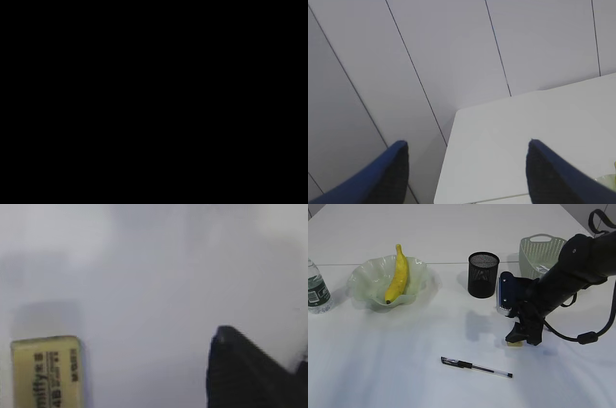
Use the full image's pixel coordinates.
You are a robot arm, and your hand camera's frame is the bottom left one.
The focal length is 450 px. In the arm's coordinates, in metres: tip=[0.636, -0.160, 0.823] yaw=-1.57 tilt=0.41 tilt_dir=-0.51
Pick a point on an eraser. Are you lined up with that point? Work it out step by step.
Eraser: pixel (47, 389)
Where the gripper would land: (75, 311)
Error right in the image ~ -0.011 m
Error up in the image ~ -0.022 m
Image right, in the arm's axes = (cos(yaw), sin(yaw)) = (cos(-1.57), sin(-1.57)) = (0.001, -1.000)
Image up, in the arm's axes = (-sin(yaw), cos(yaw)) = (1.000, 0.001)
Move = error right * image right + error up * image up = -0.011 * (0.001, -1.000) + (-0.022) * (1.000, 0.001) = (-0.022, 0.011) m
Target = tip + move = (0.636, -0.160) + (-0.022, 0.011) = (0.614, -0.149) m
Distance to move = sqrt((-0.022)**2 + 0.011**2) = 0.025 m
Lined up (within 0.02 m)? 0.025 >= 0.02, so no
